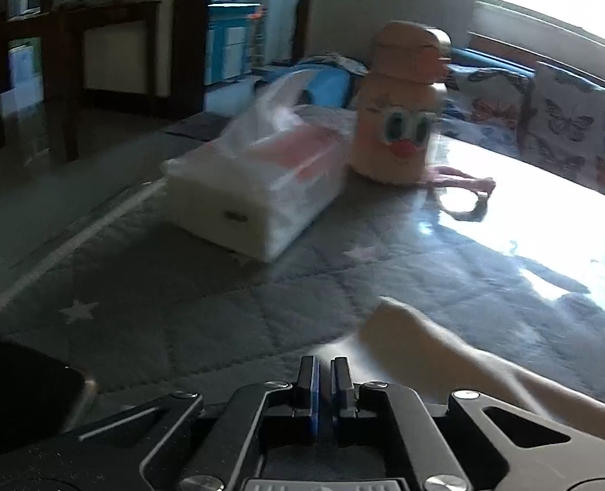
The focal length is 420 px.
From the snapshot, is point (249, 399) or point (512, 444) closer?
point (512, 444)

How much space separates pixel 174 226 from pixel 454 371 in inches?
7.98

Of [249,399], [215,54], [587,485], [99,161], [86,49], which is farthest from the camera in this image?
[215,54]

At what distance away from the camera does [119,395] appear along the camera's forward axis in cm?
16.8

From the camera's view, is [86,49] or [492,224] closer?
[492,224]

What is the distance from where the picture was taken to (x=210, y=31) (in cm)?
263.7

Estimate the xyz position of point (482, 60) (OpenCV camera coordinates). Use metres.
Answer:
(0.745, -0.793, 1.528)

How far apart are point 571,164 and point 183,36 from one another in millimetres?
2129

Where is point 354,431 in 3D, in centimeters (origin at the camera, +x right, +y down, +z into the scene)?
(1.2, 4.5, 9.4)

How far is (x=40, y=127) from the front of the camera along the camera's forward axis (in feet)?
7.510

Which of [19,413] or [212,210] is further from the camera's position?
[212,210]

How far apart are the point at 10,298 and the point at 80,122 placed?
265.1cm

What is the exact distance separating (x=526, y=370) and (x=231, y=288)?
0.168 meters

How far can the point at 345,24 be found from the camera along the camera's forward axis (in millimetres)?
1780

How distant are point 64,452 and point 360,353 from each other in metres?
0.158

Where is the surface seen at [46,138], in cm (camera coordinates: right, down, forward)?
(-156.4, -66.6, 214.9)

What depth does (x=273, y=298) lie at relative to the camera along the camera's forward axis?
23.5 centimetres

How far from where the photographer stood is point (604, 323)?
9.58 inches

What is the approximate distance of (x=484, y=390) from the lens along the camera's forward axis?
17.8 cm

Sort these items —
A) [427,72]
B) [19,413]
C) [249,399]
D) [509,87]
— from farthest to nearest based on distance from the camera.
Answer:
[509,87]
[427,72]
[19,413]
[249,399]

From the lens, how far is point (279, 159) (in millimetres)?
256

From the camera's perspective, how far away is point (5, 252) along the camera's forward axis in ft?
4.217

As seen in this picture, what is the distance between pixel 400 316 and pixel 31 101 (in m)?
3.621
